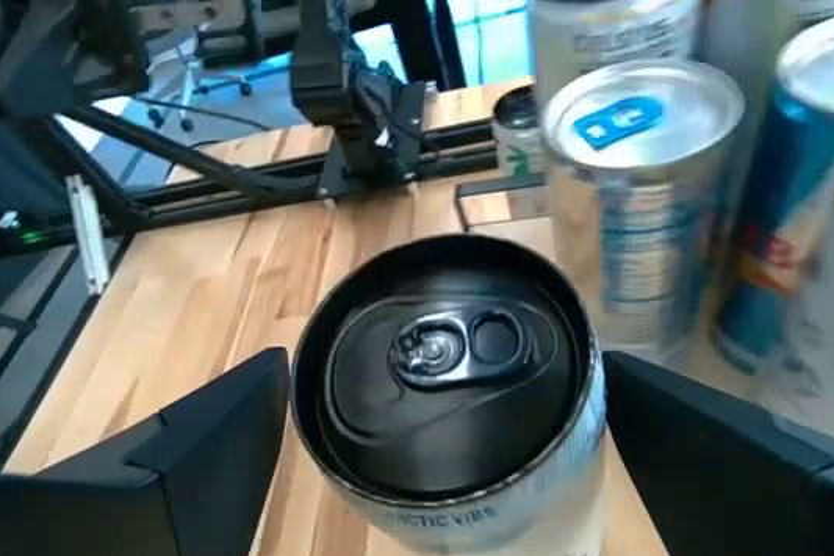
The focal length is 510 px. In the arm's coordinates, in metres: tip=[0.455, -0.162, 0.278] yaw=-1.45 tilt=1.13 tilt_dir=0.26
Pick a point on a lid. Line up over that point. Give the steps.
Lid: at (446, 353)
Spot straight below the gripper: (458, 367)
Error right in the image ~ 0.000 m
Error up in the image ~ -0.007 m (measured parallel to the ground, though from here the point appears above the landing spot)
Image right, in the arm's axes = (cos(yaw), sin(yaw)) = (cos(-1.45), sin(-1.45)) = (0.121, -0.993)
Image up, in the arm's axes = (-sin(yaw), cos(yaw)) = (0.993, 0.121)
Move = error right * image right + error up * image up = 0.000 * (0.121, -0.993) + (-0.007) * (0.993, 0.121) = (-0.007, -0.001) m
New position = tip + move = (0.455, -0.162) + (-0.007, -0.001) = (0.448, -0.163) m
Length of the move = sqrt((-0.007)**2 + (-0.001)**2) = 0.007 m
Already lined up (within 0.02 m)? 0.007 < 0.02, so yes
